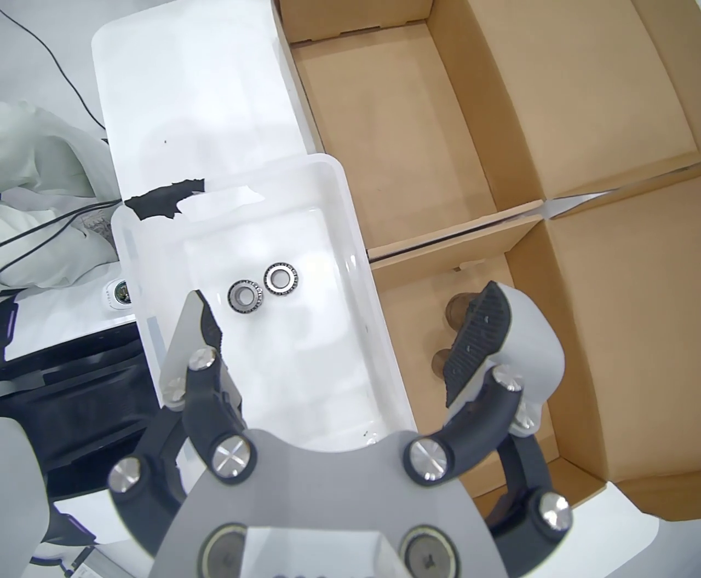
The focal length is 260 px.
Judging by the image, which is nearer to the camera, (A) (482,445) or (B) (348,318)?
(A) (482,445)

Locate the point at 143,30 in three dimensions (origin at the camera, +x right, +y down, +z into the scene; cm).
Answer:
(-25.4, -31.8, 30.4)

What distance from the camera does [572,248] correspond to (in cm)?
25.1

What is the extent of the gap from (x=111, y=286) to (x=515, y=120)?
2.289 ft

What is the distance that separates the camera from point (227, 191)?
0.225m

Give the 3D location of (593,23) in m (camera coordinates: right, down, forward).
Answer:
(0.289, -0.289, 0.249)

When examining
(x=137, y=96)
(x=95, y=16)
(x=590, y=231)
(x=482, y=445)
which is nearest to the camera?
(x=482, y=445)

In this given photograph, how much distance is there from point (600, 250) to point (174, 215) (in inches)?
16.16

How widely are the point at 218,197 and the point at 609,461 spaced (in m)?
0.489

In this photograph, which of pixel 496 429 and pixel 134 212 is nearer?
pixel 496 429

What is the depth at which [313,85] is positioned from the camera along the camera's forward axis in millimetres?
315

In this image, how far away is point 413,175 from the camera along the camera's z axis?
1.045 feet

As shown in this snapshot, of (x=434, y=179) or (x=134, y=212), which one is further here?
(x=434, y=179)

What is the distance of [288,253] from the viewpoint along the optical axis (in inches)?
12.13

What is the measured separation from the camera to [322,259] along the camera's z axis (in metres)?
0.311

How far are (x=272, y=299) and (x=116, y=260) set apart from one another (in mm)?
517

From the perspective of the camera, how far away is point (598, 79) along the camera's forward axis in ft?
0.827

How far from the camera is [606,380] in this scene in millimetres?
248

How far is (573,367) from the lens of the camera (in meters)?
0.269

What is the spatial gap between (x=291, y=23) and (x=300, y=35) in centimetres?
1.6

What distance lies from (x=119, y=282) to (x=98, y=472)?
15.79 inches

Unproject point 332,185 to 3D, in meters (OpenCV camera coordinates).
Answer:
(-0.009, -0.085, 0.240)

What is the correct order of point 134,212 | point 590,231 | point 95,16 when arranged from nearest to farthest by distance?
point 134,212, point 590,231, point 95,16
